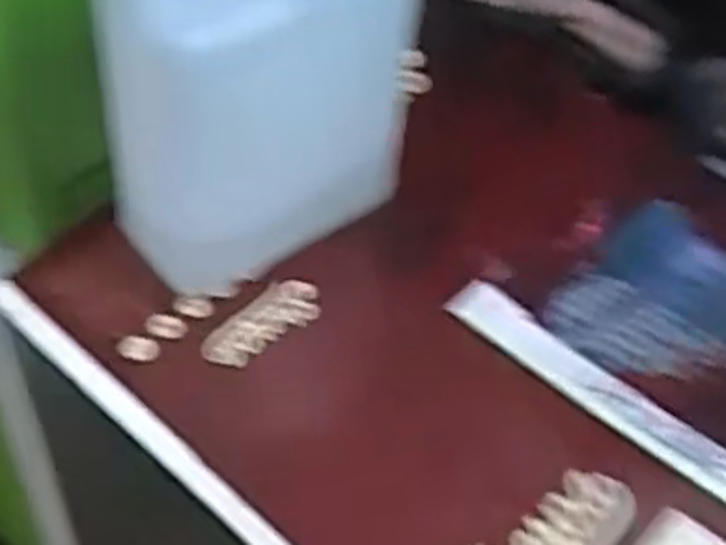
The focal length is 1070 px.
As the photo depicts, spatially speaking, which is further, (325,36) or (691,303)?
(691,303)

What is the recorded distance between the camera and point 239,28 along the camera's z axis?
1.335ft

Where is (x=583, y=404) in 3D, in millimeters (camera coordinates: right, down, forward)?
(97, 58, 492)

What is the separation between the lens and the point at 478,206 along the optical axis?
542 mm

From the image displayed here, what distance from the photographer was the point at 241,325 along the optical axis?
496 millimetres

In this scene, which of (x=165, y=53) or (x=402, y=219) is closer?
(x=165, y=53)

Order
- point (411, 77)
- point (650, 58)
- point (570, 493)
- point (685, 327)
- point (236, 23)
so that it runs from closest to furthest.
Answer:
point (236, 23) → point (570, 493) → point (685, 327) → point (411, 77) → point (650, 58)

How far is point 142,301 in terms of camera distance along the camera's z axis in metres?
0.504

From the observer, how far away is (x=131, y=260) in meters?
0.519

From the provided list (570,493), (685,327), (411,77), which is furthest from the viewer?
(411,77)

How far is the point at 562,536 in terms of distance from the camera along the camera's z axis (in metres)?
0.440

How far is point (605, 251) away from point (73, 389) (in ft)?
0.891

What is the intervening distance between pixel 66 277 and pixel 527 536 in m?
0.247

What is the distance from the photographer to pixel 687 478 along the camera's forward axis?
470 millimetres

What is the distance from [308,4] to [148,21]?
6.5cm

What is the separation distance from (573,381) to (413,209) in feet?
0.374

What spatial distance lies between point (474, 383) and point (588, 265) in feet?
0.278

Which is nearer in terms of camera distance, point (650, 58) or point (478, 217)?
point (478, 217)

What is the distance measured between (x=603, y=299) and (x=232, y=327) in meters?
0.181

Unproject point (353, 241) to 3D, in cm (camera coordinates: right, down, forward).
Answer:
(-0.5, -1.6, 53.5)

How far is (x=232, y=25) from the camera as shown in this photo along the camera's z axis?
0.401m

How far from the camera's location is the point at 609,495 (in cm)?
45.1

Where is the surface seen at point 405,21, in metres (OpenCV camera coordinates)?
(0.018, -0.108, 0.457)
